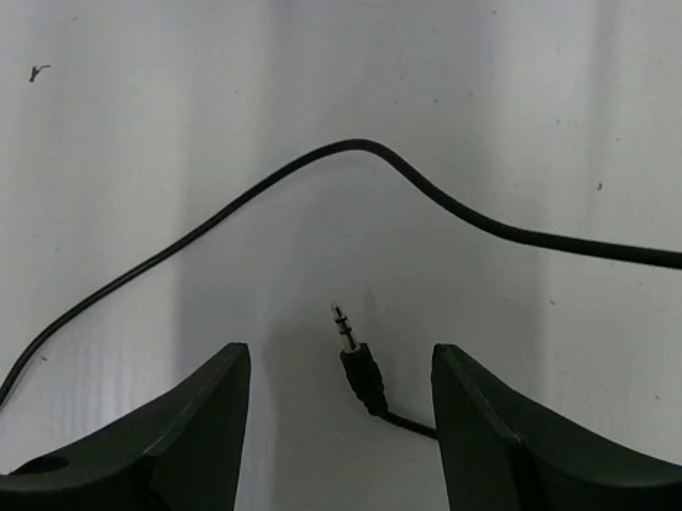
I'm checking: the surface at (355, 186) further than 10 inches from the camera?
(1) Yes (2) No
2
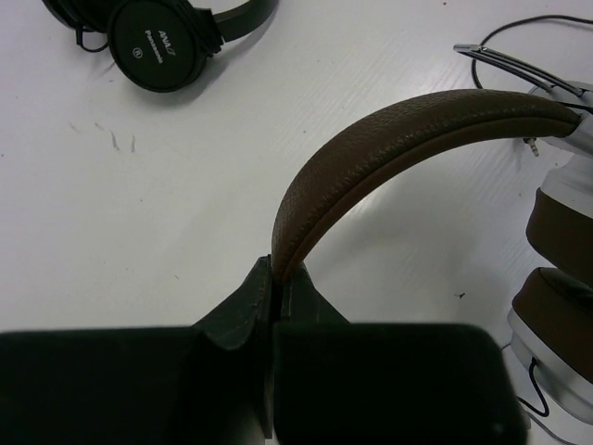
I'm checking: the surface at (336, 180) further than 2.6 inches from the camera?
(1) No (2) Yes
2
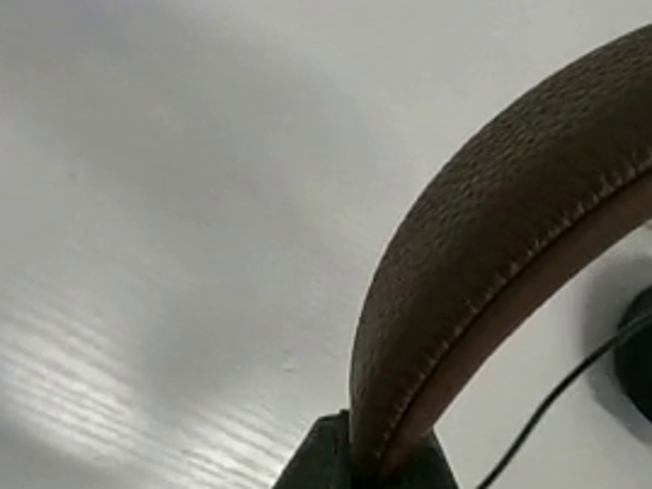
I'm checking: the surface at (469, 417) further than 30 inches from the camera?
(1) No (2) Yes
1
